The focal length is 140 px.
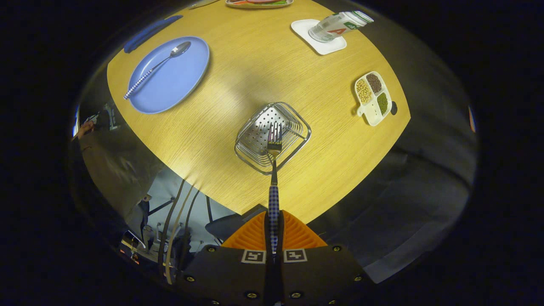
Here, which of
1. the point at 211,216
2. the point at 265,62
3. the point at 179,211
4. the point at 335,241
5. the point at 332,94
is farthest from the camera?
the point at 179,211

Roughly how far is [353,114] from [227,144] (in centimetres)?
32.0

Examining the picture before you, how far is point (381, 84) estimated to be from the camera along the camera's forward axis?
262mm

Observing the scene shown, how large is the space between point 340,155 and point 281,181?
17.8 cm

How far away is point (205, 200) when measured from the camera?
1078 mm

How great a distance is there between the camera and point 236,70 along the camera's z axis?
0.211m

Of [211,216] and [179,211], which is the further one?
[179,211]

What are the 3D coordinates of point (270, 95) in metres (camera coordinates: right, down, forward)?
(-0.012, -0.143, 0.250)

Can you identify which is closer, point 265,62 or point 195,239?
point 265,62

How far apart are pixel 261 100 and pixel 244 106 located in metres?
0.036

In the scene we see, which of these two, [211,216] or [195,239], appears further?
[195,239]

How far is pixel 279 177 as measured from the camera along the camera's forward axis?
0.336m

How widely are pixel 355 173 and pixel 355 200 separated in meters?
0.348

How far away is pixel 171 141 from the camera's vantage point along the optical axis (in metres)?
0.234

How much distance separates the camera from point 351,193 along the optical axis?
65.2 centimetres

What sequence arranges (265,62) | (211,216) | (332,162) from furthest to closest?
(211,216)
(332,162)
(265,62)

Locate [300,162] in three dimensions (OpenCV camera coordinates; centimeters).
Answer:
(5.9, 0.9, 33.1)

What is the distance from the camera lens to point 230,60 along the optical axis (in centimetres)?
19.6

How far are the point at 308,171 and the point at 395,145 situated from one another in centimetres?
60.4

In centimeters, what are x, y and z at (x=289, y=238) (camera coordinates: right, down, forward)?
(1.0, 6.8, 8.8)

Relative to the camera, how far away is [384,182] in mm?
554

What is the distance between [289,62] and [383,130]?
373 millimetres

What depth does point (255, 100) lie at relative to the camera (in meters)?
0.248
